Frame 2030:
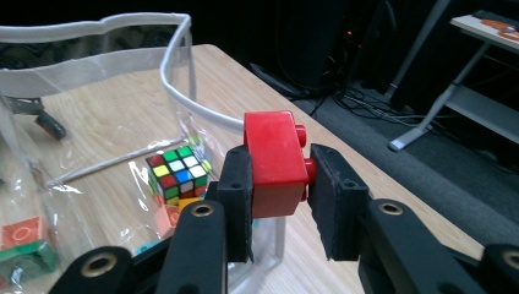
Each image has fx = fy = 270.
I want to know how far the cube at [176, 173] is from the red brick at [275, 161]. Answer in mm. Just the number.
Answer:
238
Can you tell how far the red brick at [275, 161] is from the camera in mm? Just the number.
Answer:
96
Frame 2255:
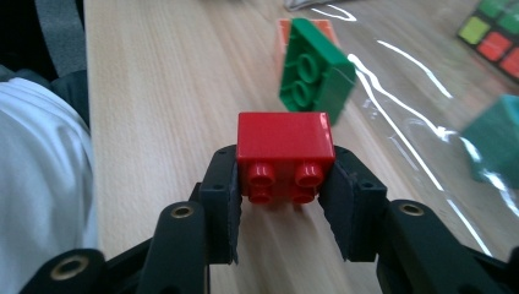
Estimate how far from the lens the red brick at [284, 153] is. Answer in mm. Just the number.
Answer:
79
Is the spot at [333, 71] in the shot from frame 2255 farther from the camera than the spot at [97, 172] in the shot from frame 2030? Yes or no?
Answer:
No
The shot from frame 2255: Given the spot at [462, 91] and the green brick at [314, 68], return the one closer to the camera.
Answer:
green brick at [314, 68]
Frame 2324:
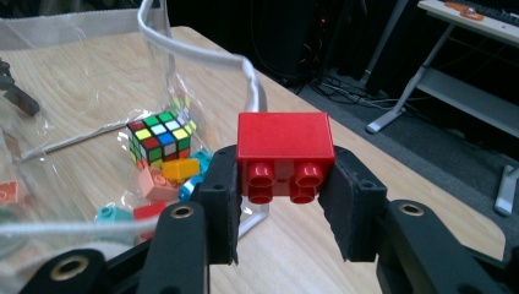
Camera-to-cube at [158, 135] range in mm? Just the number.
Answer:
312
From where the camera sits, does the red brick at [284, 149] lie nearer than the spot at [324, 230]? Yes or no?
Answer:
Yes
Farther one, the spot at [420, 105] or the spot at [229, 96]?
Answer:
spot at [420, 105]
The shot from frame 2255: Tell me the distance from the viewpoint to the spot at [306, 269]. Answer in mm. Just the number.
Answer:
106
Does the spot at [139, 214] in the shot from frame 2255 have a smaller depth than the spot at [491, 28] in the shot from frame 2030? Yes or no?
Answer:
Yes
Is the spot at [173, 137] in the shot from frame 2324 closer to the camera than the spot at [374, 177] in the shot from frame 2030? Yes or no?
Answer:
Yes
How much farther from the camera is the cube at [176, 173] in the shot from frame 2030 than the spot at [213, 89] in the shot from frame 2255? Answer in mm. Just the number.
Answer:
154
